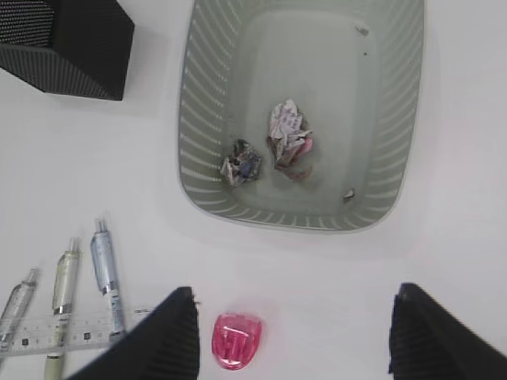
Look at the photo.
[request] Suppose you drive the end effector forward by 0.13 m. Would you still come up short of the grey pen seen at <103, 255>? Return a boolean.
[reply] True
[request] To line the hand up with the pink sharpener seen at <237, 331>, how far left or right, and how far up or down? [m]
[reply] Left 0.040 m and down 0.166 m.
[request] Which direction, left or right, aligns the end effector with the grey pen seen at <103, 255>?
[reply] Left.
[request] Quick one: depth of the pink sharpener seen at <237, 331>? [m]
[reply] 0.357 m.
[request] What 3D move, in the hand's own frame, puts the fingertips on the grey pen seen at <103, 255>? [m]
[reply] Left 0.152 m, down 0.120 m and forward 0.228 m.
